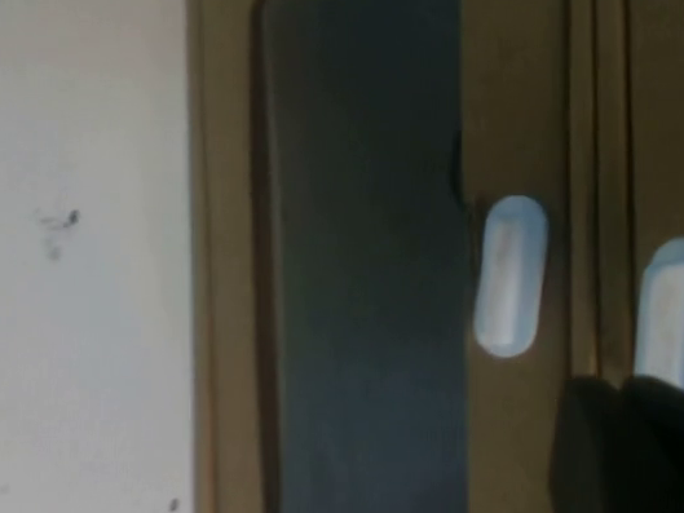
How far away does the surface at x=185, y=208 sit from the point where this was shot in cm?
27.8cm.
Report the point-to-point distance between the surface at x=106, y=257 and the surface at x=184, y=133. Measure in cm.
5.6cm.
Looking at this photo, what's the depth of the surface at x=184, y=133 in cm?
27.9cm.
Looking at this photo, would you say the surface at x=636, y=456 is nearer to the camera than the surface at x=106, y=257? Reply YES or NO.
YES.
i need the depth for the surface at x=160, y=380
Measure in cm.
26.6cm.
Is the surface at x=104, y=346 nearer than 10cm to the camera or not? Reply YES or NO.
NO.
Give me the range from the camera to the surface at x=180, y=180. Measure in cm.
27.7cm.
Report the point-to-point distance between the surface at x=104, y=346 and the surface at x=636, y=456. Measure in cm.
19.7cm.
